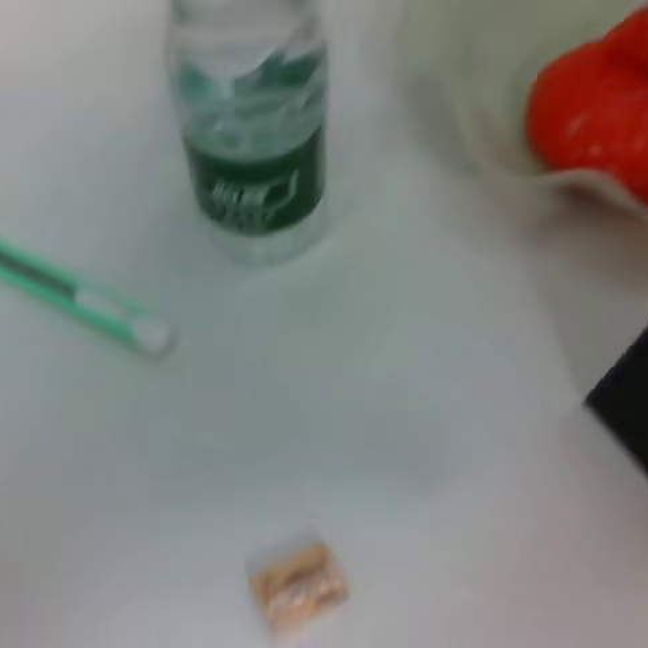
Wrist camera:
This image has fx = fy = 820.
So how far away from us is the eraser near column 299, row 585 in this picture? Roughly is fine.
30 cm

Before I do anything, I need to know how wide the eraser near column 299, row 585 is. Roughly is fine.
3 cm

